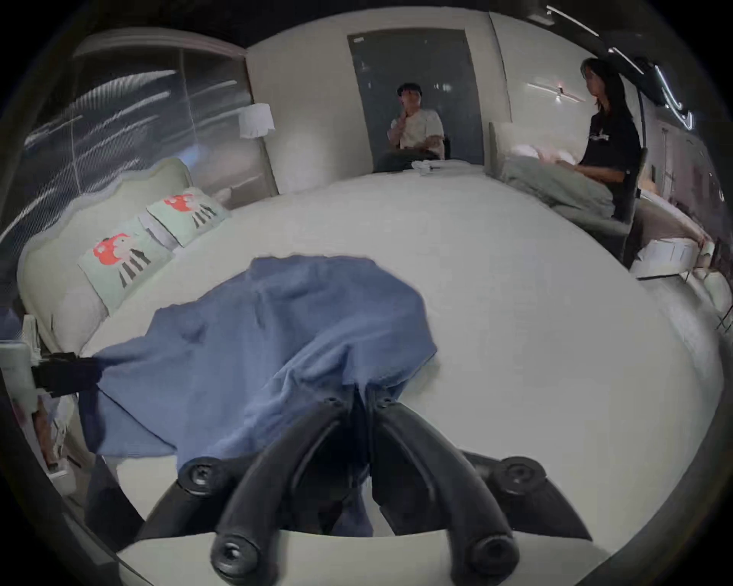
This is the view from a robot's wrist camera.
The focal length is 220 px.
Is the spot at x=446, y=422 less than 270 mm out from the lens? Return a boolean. true
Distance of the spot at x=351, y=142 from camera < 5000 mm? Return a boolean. true
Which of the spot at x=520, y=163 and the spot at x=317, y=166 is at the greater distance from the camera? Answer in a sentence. Checking the spot at x=520, y=163 against the spot at x=317, y=166, the farther from the camera turns out to be the spot at x=317, y=166.
